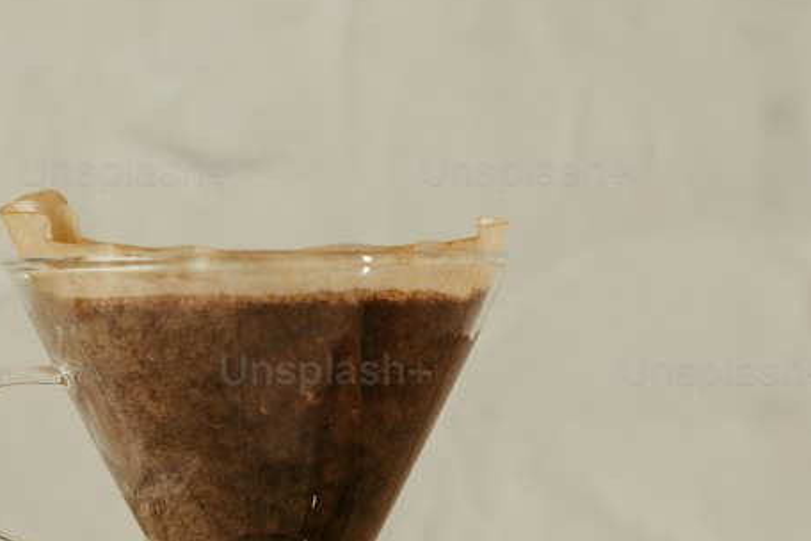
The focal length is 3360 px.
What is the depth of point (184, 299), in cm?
68.4
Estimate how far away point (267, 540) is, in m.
0.715
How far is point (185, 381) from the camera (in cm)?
69.4
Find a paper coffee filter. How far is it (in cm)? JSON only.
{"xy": [265, 269], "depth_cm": 68.2}
